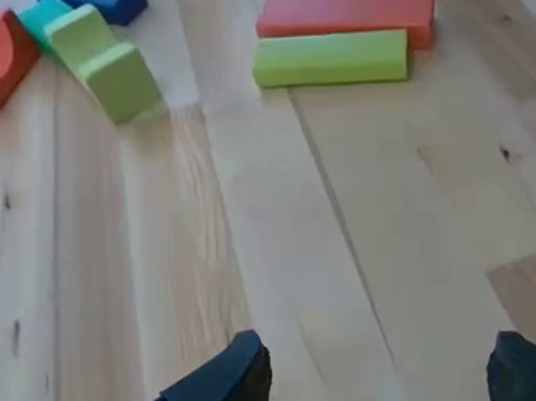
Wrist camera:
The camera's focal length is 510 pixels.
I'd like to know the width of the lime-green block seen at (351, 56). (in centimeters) 2.4
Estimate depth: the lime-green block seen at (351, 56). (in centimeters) 24.0
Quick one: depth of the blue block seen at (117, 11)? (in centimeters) 29.6
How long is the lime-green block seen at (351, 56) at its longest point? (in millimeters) 75
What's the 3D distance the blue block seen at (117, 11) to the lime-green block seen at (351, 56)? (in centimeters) 15.6
